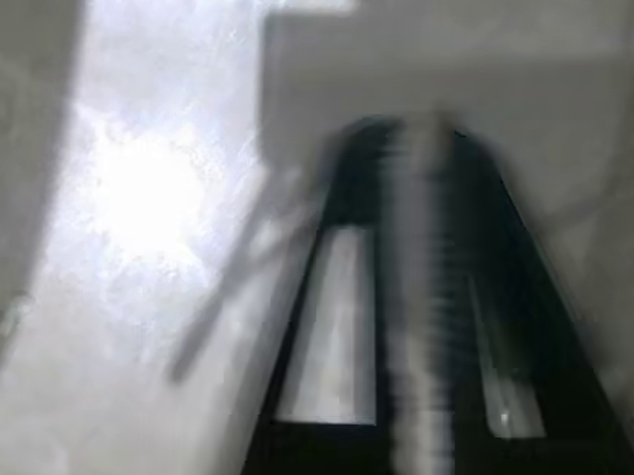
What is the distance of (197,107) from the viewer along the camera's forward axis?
1.065 ft

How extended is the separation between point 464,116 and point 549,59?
35 millimetres

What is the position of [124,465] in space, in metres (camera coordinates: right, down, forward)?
(-0.078, 0.091, 0.375)

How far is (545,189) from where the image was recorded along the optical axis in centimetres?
33.9

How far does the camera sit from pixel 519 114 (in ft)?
1.078

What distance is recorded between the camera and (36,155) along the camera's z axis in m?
0.329

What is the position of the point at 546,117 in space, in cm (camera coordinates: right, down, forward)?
(8.2, -4.3, 32.9)

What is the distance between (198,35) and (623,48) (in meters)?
0.149

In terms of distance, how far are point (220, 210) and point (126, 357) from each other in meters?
0.071

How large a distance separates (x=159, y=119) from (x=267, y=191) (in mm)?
46

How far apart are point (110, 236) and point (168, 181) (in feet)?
0.100

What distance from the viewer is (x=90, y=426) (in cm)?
36.8

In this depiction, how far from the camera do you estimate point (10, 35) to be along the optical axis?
1.031ft

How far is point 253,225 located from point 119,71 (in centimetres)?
7.3

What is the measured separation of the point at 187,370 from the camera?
1.183ft

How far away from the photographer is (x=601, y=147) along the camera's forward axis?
0.334m

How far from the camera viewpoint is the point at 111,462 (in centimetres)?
37.5

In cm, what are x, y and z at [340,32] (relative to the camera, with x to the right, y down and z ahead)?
(0.8, -7.1, 31.6)
